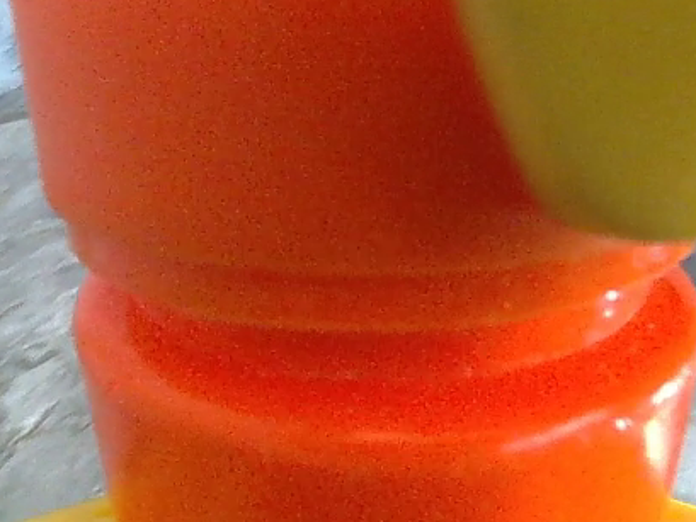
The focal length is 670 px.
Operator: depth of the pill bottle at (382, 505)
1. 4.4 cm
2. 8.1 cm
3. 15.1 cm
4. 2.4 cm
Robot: 1
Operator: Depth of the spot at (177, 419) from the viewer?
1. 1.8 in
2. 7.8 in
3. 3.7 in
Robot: 1
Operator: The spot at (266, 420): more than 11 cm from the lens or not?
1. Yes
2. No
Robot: 2
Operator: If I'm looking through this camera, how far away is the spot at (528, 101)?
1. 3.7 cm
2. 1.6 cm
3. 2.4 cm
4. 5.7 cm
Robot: 1
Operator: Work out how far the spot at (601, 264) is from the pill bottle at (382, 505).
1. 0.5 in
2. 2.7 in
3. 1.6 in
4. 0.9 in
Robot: 4
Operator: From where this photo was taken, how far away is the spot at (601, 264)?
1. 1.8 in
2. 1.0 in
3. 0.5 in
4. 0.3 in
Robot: 1
